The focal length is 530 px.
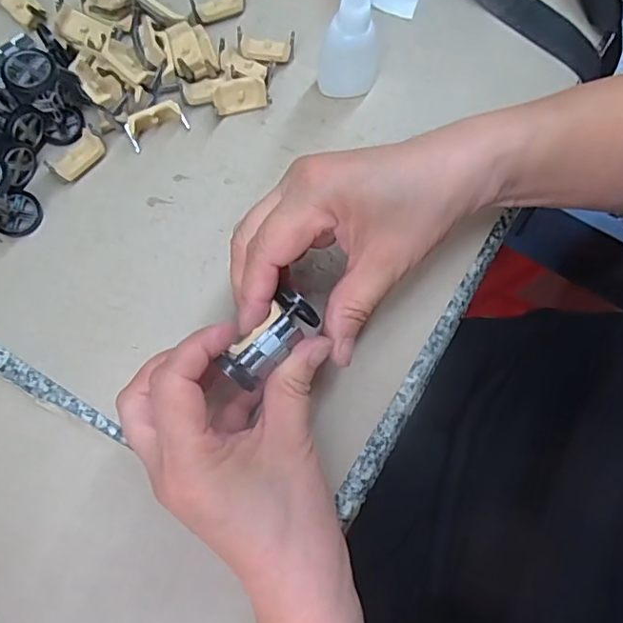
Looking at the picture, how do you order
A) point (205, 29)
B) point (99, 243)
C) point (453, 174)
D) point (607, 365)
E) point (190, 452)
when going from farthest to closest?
point (205, 29) > point (99, 243) > point (607, 365) > point (453, 174) > point (190, 452)

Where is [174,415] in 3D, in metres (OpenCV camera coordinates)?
(-0.052, 0.040, 0.202)

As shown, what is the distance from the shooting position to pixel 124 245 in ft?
1.00

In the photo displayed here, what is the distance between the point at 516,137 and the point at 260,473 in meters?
0.19

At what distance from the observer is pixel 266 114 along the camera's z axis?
0.33 metres

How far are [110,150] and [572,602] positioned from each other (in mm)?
323

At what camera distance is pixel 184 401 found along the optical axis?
0.21m

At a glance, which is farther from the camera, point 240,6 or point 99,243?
point 240,6

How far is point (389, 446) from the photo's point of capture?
28.3 cm

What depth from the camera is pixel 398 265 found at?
0.778 feet

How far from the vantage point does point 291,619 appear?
20.8 cm

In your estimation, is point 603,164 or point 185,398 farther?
point 603,164

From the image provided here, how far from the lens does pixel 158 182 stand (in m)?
0.32

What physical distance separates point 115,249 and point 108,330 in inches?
1.87

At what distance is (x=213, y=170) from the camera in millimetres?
322

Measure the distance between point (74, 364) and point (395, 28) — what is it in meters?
0.29

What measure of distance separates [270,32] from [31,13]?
0.483 ft

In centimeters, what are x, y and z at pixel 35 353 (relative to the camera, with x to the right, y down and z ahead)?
(-14.9, 2.3, 28.6)

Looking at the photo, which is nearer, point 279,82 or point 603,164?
point 603,164

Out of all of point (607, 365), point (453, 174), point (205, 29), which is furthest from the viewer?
point (205, 29)

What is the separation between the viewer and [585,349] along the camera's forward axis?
283mm

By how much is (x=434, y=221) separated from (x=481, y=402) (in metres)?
0.20

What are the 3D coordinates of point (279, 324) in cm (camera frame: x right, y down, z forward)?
(-1.5, 0.6, 24.3)
